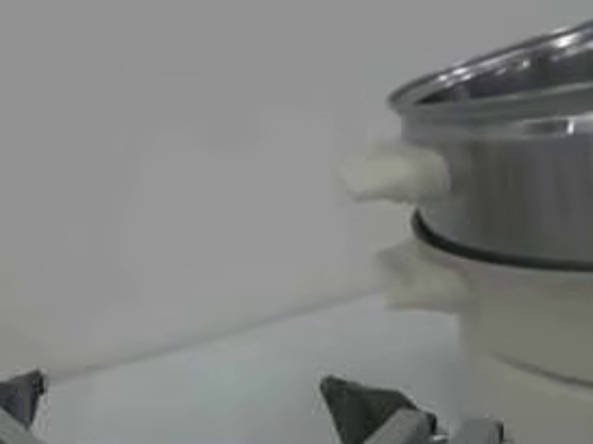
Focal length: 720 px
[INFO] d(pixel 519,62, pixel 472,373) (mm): 212
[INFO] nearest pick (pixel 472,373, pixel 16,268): pixel 472,373
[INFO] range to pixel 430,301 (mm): 384
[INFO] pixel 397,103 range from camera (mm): 433
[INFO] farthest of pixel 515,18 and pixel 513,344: pixel 515,18
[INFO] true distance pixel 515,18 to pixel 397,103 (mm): 337
